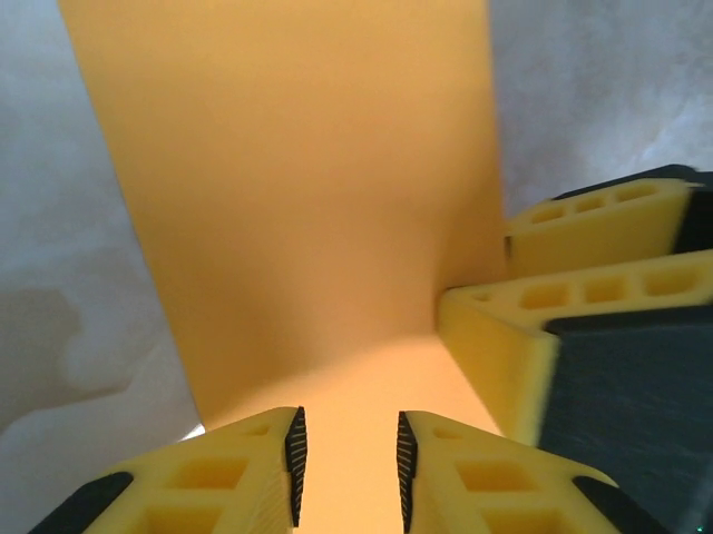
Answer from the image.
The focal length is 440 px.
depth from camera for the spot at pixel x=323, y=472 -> About 4.7 in.
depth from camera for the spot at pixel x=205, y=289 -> About 3.8 in.
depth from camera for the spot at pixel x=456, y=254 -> About 5.3 in.
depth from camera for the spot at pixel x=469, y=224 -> About 5.4 in.
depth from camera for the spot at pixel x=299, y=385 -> About 4.4 in.
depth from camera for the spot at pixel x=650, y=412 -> About 3.1 in.
